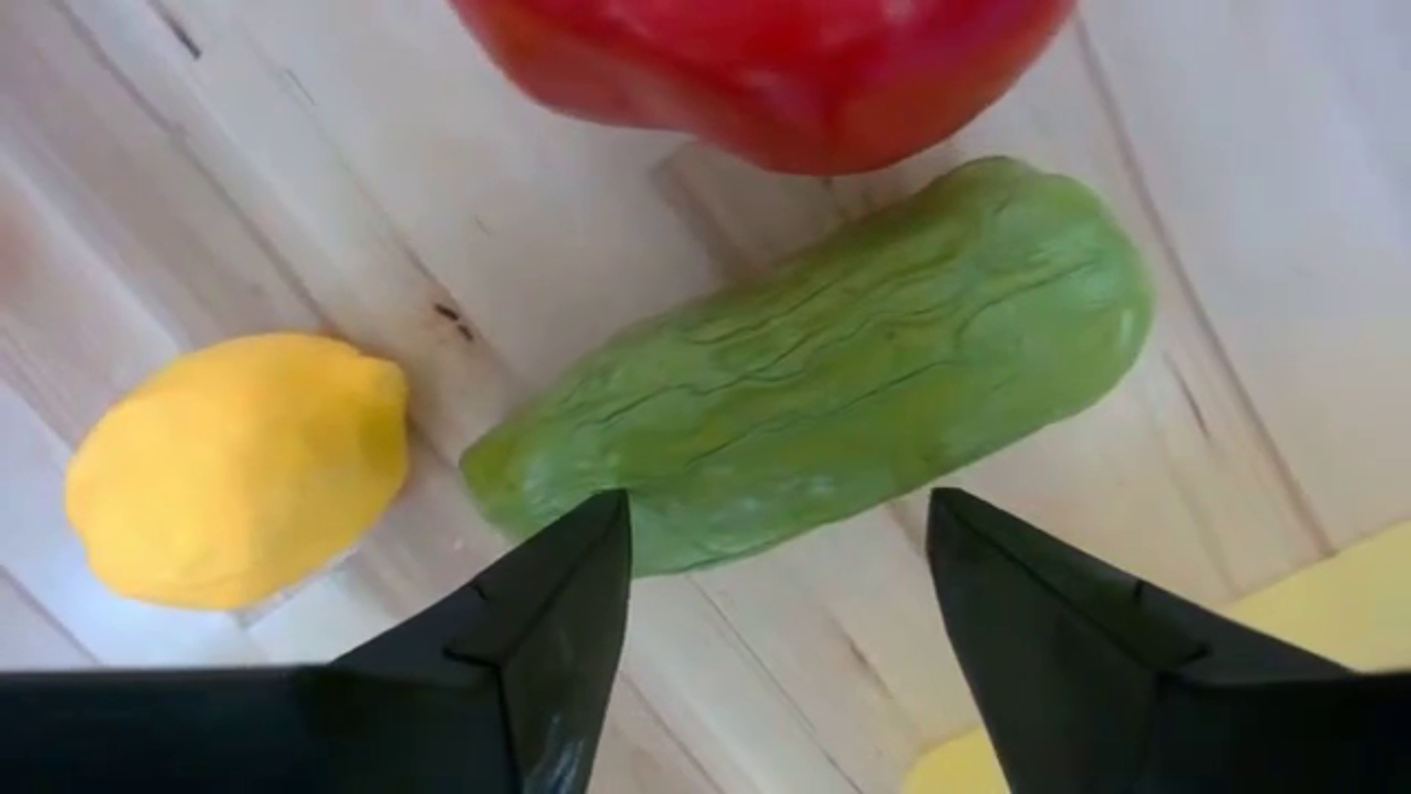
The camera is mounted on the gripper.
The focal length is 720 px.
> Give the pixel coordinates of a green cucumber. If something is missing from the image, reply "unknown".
<816, 378>
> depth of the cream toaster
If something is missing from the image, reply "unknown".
unknown
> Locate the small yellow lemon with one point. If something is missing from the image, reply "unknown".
<232, 462>
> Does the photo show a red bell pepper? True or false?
True
